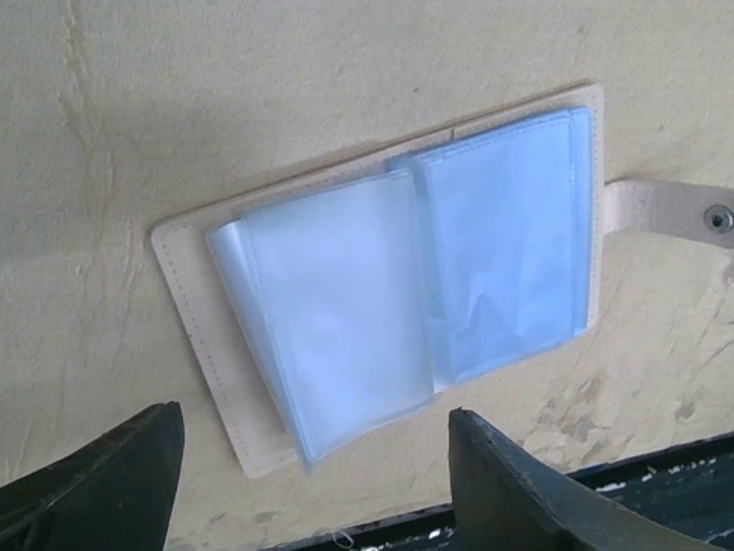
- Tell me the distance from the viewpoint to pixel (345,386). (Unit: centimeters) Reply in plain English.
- Seen from the camera, pixel (345,386) lies at a depth of 22.5 cm.
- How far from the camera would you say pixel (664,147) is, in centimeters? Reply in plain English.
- The camera is separated from pixel (664,147) by 25.3 cm.
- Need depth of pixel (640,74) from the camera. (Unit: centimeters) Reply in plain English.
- Relative to the camera, pixel (640,74) sits at a depth of 23.5 cm.
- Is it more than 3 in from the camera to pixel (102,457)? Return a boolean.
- True
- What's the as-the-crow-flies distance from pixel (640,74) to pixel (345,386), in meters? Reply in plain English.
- The vector from pixel (640,74) to pixel (345,386) has a length of 0.152 m.
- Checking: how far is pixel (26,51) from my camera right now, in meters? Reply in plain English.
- The depth of pixel (26,51) is 0.162 m.
